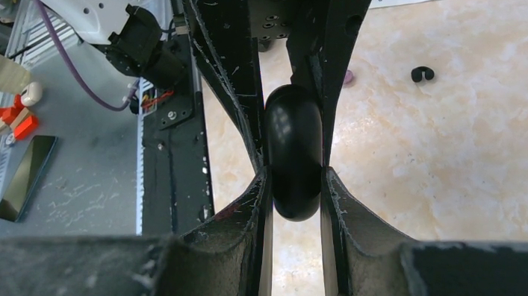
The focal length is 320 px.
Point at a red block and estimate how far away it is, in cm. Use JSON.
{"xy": [28, 125], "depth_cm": 65.6}
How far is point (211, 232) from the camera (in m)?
0.076
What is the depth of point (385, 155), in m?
0.379
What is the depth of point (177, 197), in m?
0.463
